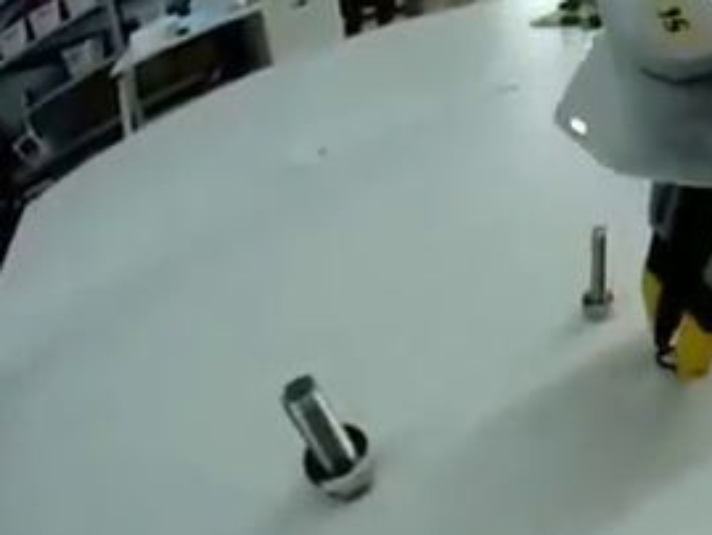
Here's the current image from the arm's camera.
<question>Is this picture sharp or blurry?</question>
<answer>It is rather blurry, with soft edges and little fine detail.</answer>
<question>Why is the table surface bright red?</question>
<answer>The table surface isn't red; it is white or pale grey.</answer>
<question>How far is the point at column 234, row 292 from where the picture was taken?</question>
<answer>About 45.7 cm</answer>
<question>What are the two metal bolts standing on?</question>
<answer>They are standing on a white tabletop.</answer>
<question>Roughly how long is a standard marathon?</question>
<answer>About 42 kilometres</answer>
